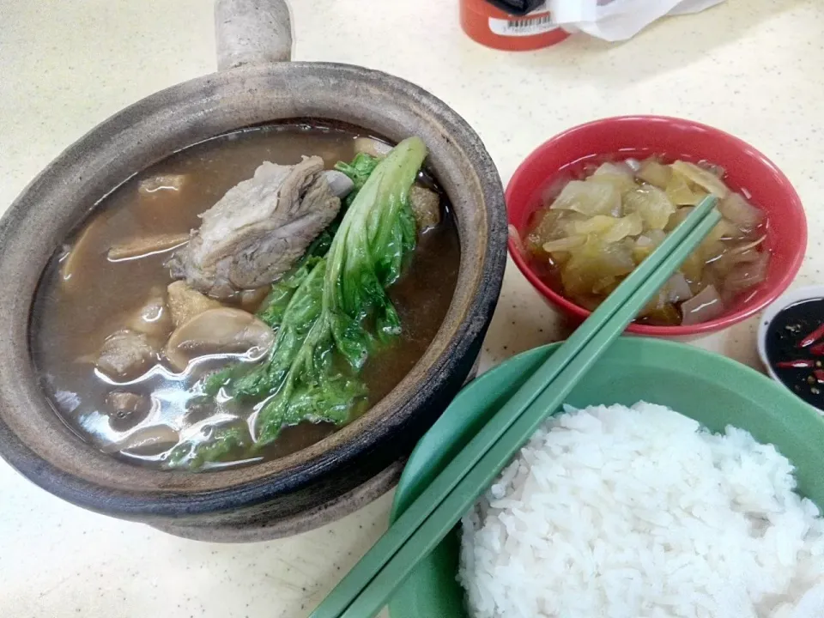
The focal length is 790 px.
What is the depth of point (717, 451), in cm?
26.3
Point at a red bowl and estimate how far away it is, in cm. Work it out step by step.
Position in the image: (669, 147)
Endpoints: (524, 162), (805, 232)
Span in pixels = sqrt((805 - 524)^2 + (232 - 162)^2) = 290 px
True span: about 11.3 cm
Distance = focal length * true span / span in pixels = 790 * 11.3 / 290 = 30.8 cm
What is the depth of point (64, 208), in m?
0.292
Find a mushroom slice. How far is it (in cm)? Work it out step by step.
Position in the image: (218, 336)
Endpoints: (166, 346), (269, 328)
Span in pixels = sqrt((269 - 166)^2 + (346 - 328)^2) = 105 px
True span: about 3.7 cm
Distance = focal length * true span / span in pixels = 790 * 3.7 / 105 = 27.8 cm
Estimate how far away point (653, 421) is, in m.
0.266
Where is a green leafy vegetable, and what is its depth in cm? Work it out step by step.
Position in the image: (331, 307)
Endpoints: (200, 464), (421, 142)
Span in pixels = sqrt((421 - 200)^2 + (464 - 142)^2) = 391 px
True span: about 13.7 cm
Distance = focal length * true span / span in pixels = 790 * 13.7 / 391 = 27.7 cm
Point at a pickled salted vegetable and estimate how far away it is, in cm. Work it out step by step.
Position in the image: (636, 227)
Endpoints: (528, 226), (768, 251)
Span in pixels = sqrt((768 - 528)^2 + (251 - 226)^2) = 241 px
True span: about 9.1 cm
Distance = focal length * true span / span in pixels = 790 * 9.1 / 241 = 29.8 cm
